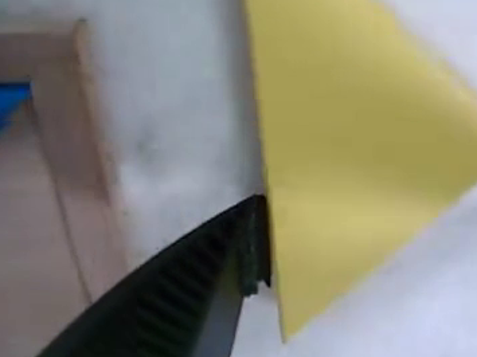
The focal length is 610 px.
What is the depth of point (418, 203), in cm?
12.6
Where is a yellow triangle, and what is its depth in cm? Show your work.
Position in the image: (375, 136)
Edges: (258, 111), (468, 88)
Apparent size = √((468 − 258)² + (111 − 88)²) = 211 px
Real size ≈ 4.1 cm
Distance from the camera = focal length × real size ÷ apparent size = 610 × 4.1 ÷ 211 = 11.9 cm
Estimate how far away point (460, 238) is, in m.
0.142
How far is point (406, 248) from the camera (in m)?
0.145
